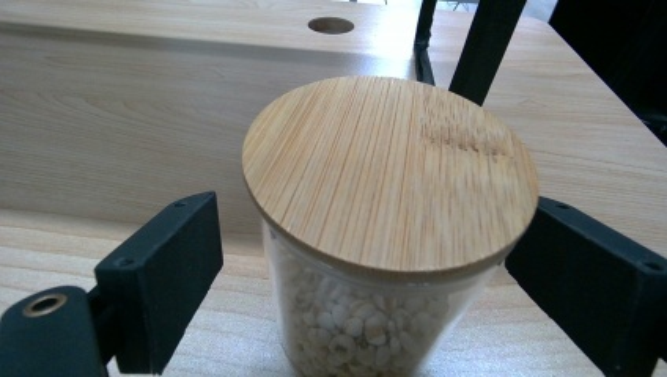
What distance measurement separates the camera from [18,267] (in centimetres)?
13.1

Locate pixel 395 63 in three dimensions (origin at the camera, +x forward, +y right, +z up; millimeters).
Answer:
(274, 51, 102)

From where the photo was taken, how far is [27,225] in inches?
5.69

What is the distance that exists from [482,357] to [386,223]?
89 millimetres

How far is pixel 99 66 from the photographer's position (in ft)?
0.804

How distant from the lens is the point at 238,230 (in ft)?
0.490

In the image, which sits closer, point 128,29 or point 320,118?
point 320,118

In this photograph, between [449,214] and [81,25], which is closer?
[449,214]

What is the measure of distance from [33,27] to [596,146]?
439 mm

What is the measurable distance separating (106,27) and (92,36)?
0.022 meters

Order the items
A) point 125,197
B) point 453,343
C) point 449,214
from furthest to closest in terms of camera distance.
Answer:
point 125,197
point 453,343
point 449,214

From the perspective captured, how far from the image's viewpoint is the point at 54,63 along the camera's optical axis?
0.245m

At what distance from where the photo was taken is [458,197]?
67 millimetres

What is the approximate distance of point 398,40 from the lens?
0.309 meters

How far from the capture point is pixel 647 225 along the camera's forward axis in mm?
167

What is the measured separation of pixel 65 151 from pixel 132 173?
0.044 meters

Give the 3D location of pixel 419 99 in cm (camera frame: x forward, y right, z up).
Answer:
(9.2, 2.3, 2.4)
